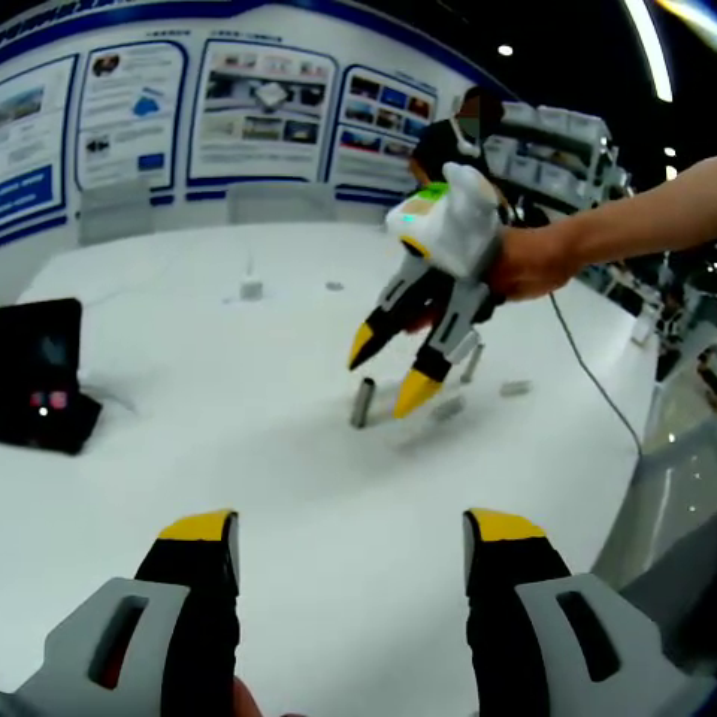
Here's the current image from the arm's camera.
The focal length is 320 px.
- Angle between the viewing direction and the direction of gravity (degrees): 56
